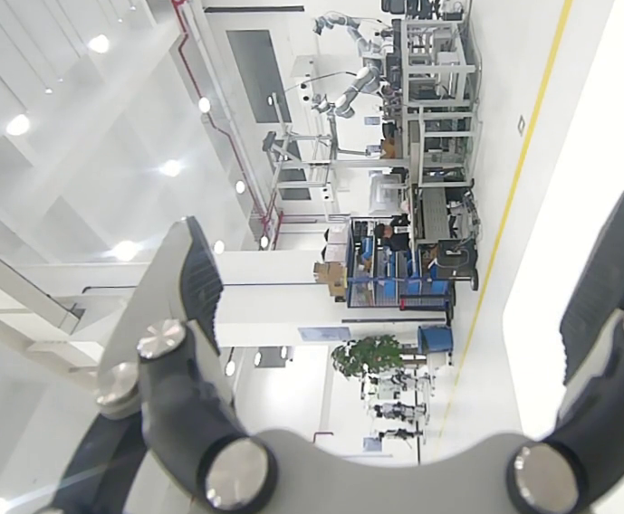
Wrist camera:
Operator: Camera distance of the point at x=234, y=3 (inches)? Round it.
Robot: ~300 inches
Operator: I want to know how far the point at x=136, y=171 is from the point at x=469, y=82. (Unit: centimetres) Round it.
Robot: ~585 centimetres
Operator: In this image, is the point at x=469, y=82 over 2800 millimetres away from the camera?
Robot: yes
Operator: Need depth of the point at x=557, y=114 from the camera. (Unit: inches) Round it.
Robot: ~81 inches
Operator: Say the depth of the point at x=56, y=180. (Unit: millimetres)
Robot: ~6303 millimetres
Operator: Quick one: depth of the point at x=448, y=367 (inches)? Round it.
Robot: ~251 inches
